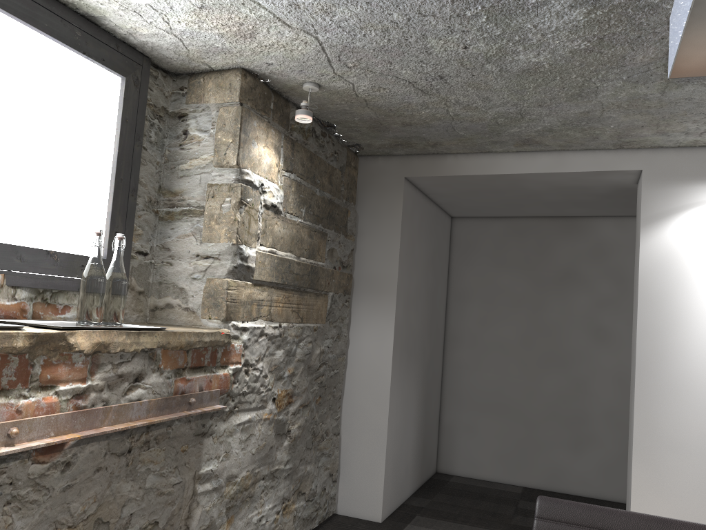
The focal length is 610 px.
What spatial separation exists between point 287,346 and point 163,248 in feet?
2.49

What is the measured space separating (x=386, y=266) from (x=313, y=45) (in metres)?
1.65

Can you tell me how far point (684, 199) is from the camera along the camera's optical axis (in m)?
3.11

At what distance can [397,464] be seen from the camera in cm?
376

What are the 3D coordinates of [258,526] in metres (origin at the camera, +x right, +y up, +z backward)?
(-0.42, -1.16, -2.70)

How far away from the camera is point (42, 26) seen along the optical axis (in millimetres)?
2002

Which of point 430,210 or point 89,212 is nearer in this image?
point 89,212

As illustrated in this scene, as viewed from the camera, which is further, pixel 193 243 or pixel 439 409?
pixel 439 409

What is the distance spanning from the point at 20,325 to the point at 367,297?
90.8 inches

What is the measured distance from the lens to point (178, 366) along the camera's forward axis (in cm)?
213

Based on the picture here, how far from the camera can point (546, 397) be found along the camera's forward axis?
178 inches

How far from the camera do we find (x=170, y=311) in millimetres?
2520

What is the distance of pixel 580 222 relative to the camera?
180 inches

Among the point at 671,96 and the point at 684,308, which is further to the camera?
the point at 684,308

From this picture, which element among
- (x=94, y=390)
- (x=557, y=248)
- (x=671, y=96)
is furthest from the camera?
(x=557, y=248)

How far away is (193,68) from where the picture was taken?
2.58 meters

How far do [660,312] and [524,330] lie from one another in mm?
1585

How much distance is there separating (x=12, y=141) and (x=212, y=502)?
57.9 inches

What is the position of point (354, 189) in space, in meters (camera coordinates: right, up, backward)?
(0.01, 0.45, -3.67)

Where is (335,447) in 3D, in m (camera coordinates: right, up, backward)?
(-0.10, -1.06, -3.54)

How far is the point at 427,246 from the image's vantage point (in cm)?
423

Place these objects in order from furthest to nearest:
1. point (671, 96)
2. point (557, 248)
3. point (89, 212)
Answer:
point (557, 248)
point (671, 96)
point (89, 212)

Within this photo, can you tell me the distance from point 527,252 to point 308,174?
2.27m
